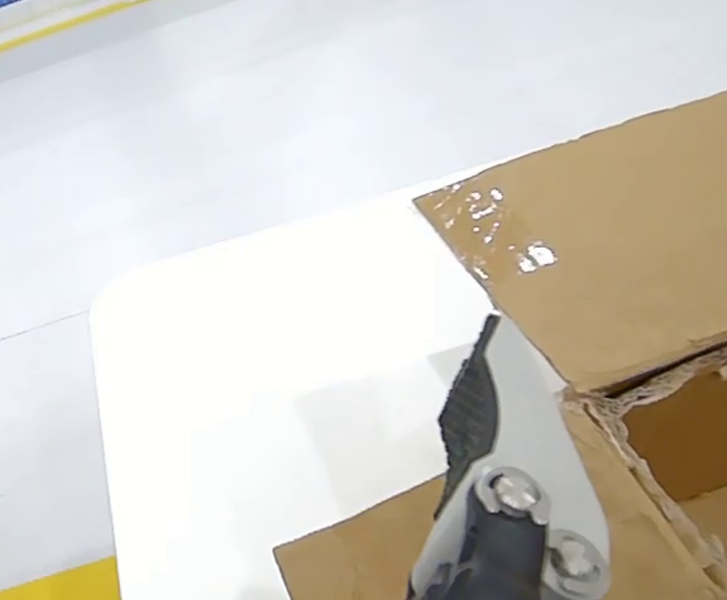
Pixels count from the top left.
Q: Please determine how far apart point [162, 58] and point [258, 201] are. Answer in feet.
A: 3.0
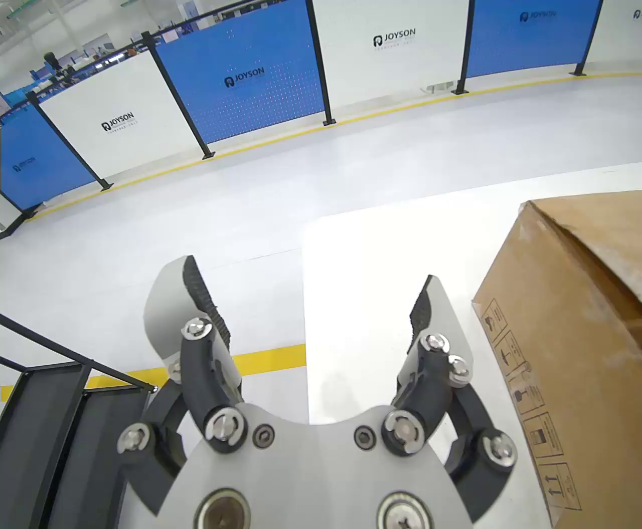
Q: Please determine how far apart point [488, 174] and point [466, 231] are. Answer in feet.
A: 5.2
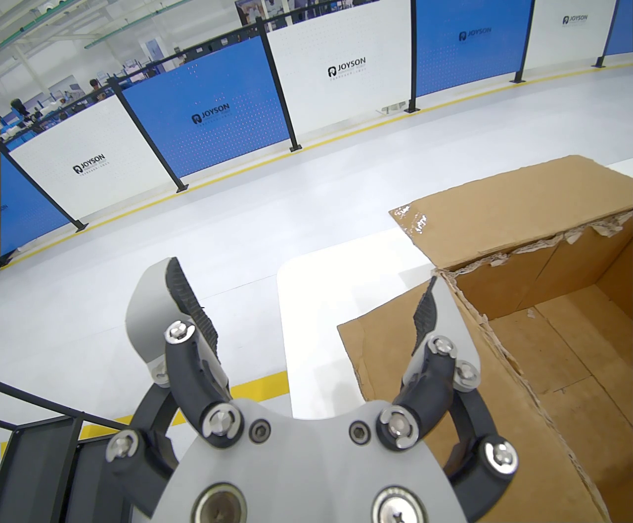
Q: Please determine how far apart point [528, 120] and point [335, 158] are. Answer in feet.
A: 6.0
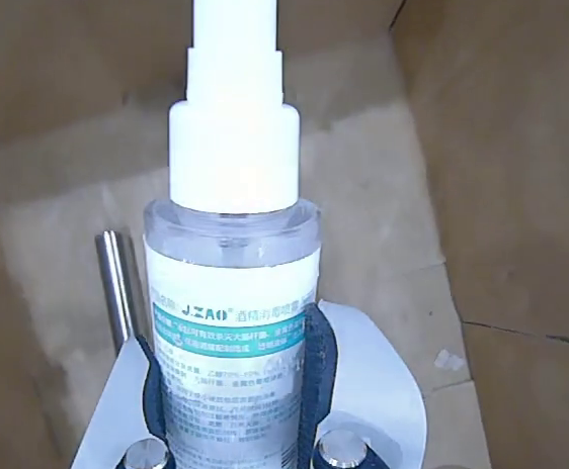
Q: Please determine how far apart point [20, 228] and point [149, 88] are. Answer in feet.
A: 0.3
